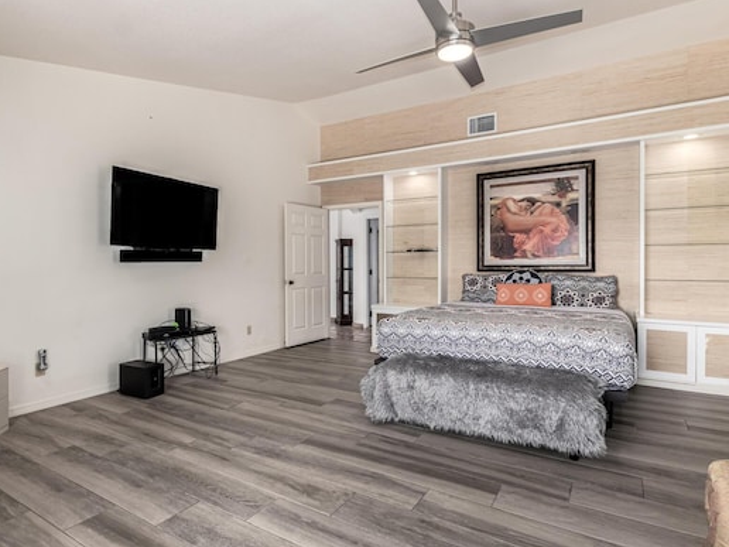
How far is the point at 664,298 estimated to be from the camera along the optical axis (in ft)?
16.2

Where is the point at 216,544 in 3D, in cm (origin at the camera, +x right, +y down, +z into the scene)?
(-68, 124, 206)

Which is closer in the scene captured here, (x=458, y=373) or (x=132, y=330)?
(x=458, y=373)

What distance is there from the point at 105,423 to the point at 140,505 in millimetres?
1456

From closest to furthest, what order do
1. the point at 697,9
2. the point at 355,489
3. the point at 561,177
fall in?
1. the point at 355,489
2. the point at 697,9
3. the point at 561,177

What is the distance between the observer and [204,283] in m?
5.28

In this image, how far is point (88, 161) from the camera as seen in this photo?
4145 millimetres

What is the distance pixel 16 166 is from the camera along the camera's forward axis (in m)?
3.68

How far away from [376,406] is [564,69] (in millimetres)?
4269

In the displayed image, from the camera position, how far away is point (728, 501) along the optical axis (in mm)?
1211

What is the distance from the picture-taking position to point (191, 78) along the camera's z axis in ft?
15.6

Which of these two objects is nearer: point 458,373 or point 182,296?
point 458,373

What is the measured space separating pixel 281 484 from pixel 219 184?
3.88 meters

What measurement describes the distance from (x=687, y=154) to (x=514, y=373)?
334 centimetres

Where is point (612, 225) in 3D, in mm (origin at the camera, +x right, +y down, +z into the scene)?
(2755, -540, 5153)

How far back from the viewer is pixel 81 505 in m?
2.36

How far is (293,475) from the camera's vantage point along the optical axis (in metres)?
2.70

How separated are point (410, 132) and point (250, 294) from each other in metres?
3.14

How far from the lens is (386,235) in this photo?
255 inches

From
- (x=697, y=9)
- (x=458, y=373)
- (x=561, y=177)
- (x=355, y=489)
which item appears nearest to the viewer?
(x=355, y=489)

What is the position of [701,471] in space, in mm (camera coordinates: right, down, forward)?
(1978, 1162, 2783)

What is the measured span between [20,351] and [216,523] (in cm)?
273

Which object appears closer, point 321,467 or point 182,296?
point 321,467
